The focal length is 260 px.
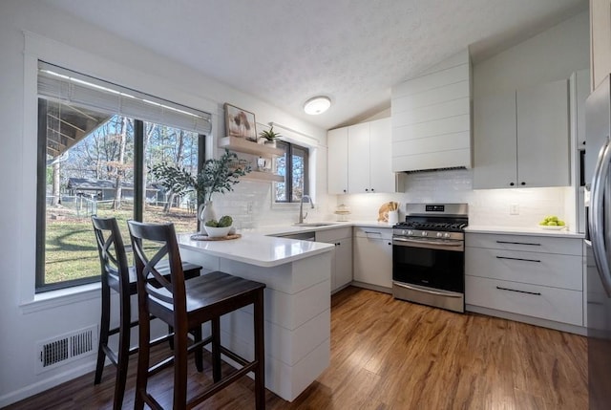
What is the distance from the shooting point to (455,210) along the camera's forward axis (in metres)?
3.29

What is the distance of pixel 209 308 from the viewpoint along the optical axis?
1.21 metres

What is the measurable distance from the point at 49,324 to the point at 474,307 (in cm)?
362

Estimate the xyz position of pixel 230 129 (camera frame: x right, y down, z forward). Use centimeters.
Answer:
(-75, -75, 259)

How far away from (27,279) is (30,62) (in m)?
1.29

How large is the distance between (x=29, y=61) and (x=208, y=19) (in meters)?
1.12

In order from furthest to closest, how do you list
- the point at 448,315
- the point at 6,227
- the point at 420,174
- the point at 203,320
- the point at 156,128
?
the point at 420,174, the point at 448,315, the point at 156,128, the point at 6,227, the point at 203,320

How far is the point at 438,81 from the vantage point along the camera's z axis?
3100 millimetres

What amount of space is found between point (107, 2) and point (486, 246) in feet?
12.2

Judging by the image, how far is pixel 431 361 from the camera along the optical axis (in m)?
1.90

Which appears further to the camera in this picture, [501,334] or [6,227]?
[501,334]

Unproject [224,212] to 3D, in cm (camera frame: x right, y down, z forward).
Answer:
(-81, 8, 262)

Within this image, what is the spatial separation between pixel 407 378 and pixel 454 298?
141 centimetres

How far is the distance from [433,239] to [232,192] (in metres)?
2.24

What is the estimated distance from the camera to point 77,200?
1826 millimetres

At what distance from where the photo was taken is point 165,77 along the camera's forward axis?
216cm

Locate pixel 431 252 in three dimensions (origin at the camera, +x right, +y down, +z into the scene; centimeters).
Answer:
(141, 53, 289)

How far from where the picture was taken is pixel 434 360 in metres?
1.91

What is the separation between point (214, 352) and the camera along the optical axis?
5.44 ft

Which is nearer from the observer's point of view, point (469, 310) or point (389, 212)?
point (469, 310)

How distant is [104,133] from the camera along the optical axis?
1.94 meters

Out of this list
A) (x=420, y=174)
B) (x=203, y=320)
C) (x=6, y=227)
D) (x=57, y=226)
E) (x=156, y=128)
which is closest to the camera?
(x=203, y=320)

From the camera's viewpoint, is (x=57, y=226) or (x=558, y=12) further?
(x=558, y=12)
